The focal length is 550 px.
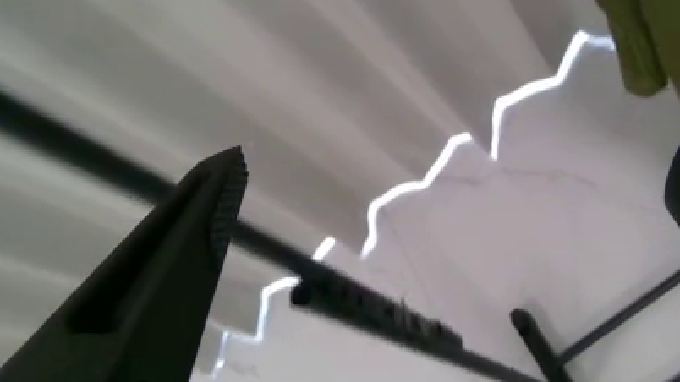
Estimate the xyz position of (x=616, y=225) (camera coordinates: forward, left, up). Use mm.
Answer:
(1036, -549, -70)

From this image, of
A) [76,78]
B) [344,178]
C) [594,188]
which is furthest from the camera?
[344,178]

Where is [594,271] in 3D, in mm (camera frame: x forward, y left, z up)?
(1027, -498, -158)

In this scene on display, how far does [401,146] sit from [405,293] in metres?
0.342

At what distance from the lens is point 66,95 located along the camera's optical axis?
3.116 ft

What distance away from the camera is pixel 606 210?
1.061 metres

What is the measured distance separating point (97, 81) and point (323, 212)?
541 millimetres

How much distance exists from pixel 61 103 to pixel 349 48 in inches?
19.53

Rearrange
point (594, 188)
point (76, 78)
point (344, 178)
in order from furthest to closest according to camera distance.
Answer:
1. point (344, 178)
2. point (594, 188)
3. point (76, 78)

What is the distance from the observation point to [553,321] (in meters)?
1.038

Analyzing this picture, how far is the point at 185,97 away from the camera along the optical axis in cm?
103.0

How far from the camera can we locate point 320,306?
0.472 meters

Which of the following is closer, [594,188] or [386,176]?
[594,188]

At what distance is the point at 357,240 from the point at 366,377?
32.2 cm

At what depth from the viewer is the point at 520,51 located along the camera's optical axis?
3.903 feet

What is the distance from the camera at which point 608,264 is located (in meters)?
1.016

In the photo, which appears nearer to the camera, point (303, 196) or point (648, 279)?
point (648, 279)

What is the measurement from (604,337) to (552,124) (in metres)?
0.496

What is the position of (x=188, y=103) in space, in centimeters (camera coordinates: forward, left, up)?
(104.1, 27.1, 15.9)

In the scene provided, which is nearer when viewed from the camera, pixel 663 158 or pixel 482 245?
pixel 663 158

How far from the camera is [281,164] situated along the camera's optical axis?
3.912ft

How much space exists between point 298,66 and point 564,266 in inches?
25.82

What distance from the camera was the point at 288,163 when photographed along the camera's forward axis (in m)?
1.204
